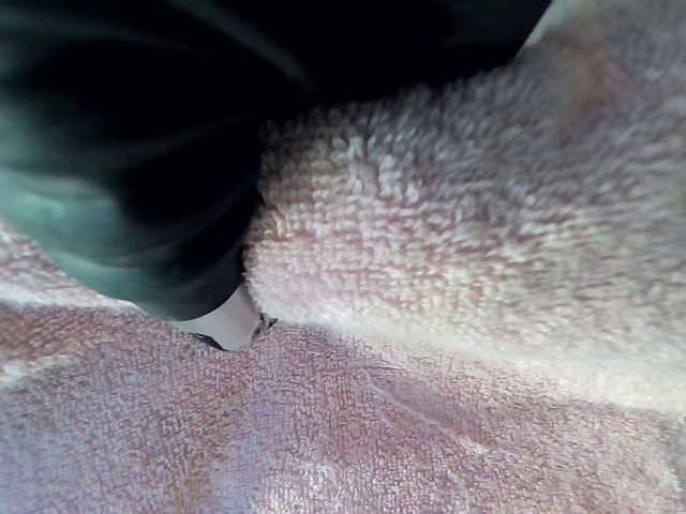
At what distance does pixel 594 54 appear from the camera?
4.6 centimetres

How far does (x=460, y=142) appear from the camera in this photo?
52 millimetres

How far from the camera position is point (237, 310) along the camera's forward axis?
0.065m

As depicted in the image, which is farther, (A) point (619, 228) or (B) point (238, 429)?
(B) point (238, 429)

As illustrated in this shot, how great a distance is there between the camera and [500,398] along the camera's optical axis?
0.402 feet

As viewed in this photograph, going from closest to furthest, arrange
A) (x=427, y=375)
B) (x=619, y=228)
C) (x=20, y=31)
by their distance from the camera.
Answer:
(x=20, y=31) → (x=619, y=228) → (x=427, y=375)

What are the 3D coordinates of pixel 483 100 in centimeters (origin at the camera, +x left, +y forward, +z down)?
(-2.3, 5.1, -2.7)

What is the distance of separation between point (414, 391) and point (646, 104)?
0.097 metres

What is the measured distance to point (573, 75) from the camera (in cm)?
4.8

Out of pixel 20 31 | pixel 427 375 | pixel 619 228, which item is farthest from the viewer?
pixel 427 375

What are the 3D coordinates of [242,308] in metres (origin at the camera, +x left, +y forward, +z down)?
(0.019, 0.067, 0.008)

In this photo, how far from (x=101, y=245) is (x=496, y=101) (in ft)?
0.195

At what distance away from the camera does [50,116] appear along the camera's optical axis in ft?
0.097

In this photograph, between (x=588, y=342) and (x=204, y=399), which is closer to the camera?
(x=588, y=342)

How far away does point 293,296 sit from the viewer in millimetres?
66

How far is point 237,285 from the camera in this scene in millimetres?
62

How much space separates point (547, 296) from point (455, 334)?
1.8 cm

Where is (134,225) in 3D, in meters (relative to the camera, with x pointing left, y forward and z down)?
(0.023, 0.038, -0.005)

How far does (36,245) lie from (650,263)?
10.4cm

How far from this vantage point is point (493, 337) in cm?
6.5

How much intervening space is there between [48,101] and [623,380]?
10.2 centimetres

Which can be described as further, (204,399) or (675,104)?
(204,399)

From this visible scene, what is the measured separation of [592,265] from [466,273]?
1.9cm
